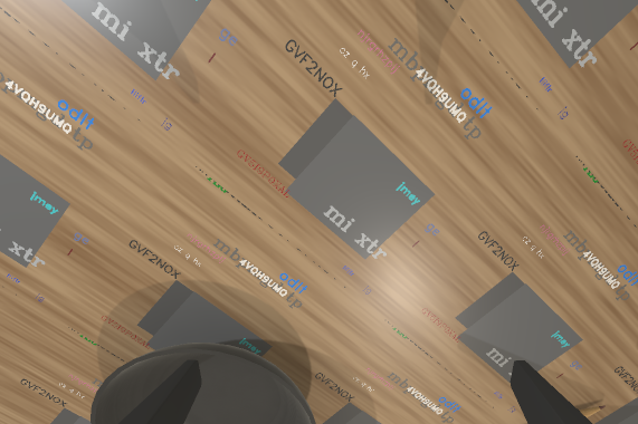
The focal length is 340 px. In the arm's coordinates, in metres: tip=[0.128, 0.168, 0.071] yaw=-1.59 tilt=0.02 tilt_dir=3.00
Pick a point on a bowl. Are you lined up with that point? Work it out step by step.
Bowl: pixel (222, 417)
Going straight down, the gripper lands at: (356, 239)
Gap right in the picture ~ -0.102 m
Gap up in the picture ~ -0.148 m
Picture right, in the arm's axes = (cos(yaw), sin(yaw)) = (cos(-1.59), sin(-1.59)) = (-0.019, -1.000)
Picture up, in the arm's axes = (-sin(yaw), cos(yaw)) = (1.000, -0.019)
Move = gap right * picture right + gap up * picture up = -0.102 * (-0.019, -1.000) + (-0.148) * (1.000, -0.019) = (-0.146, 0.105) m
New position = tip + move = (0.128, 0.168) + (-0.146, 0.105) = (-0.018, 0.273) m
Length of the move = sqrt((-0.146)**2 + 0.105**2) = 0.180 m
Lined up (within 0.02 m)? 0.180 >= 0.02, so no
